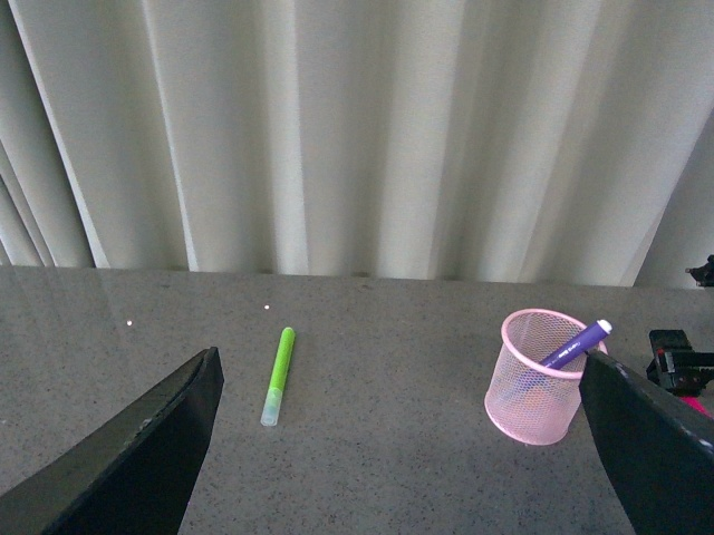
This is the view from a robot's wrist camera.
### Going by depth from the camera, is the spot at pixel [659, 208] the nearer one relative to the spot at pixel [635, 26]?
No

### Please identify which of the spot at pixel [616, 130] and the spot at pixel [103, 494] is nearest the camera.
Should be the spot at pixel [103, 494].

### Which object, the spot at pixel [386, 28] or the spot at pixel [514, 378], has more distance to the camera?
That would be the spot at pixel [386, 28].

